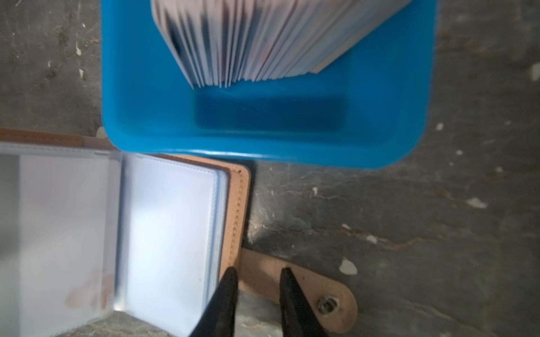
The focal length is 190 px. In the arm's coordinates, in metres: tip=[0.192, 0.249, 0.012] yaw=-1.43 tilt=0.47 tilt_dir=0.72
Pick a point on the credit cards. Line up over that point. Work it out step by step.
Credit cards: at (263, 38)
Going straight down, the gripper lands at: (263, 271)
Error right in the image: about 0.009 m
Error up in the image: about 0.088 m
Image right, in the arm's axes = (cos(yaw), sin(yaw)) = (cos(-1.43), sin(-1.43)) = (0.140, -0.990)
Image up, in the arm's axes = (-sin(yaw), cos(yaw)) = (0.990, 0.140)
Move = error right * image right + error up * image up = 0.009 * (0.140, -0.990) + 0.088 * (0.990, 0.140) = (0.088, 0.003) m
New position = tip + move = (0.192, 0.249) + (0.088, 0.003) = (0.280, 0.252) m
Distance to move = sqrt(0.088^2 + 0.003^2) = 0.088 m
Lined up already (within 0.02 m)? 0.088 >= 0.02, so no
